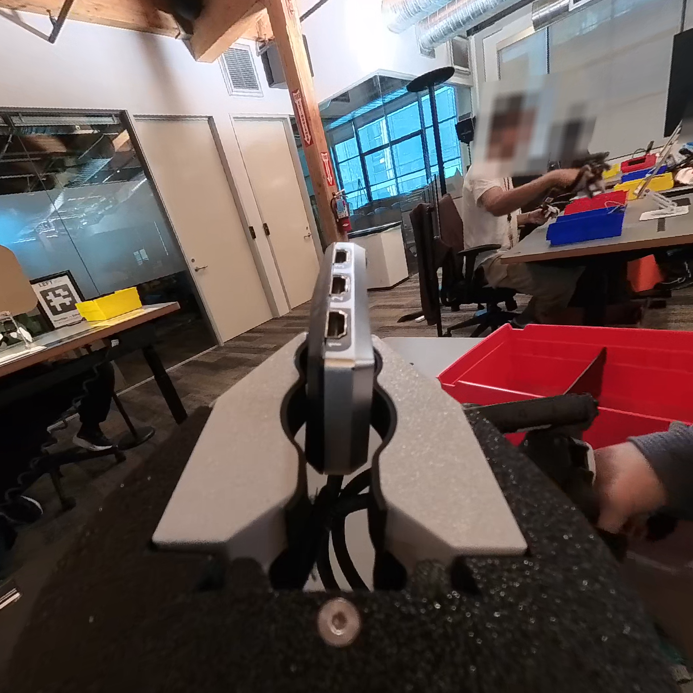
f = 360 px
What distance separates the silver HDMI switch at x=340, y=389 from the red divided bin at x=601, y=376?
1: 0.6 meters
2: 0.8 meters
1: 0.6 meters
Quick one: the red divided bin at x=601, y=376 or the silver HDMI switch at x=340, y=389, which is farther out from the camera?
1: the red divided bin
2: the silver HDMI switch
1: the red divided bin
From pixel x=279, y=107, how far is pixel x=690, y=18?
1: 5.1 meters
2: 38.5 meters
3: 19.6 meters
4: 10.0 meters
1: 5.1 meters
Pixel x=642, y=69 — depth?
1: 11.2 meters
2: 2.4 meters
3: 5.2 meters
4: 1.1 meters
3: 5.2 meters
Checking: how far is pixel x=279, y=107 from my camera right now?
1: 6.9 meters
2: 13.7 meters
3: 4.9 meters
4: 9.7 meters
3: 4.9 meters
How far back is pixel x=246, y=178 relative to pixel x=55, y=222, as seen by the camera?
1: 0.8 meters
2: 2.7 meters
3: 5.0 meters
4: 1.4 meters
4: 1.4 meters
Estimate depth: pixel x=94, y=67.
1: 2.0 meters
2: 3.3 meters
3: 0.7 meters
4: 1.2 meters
2: 3.3 meters
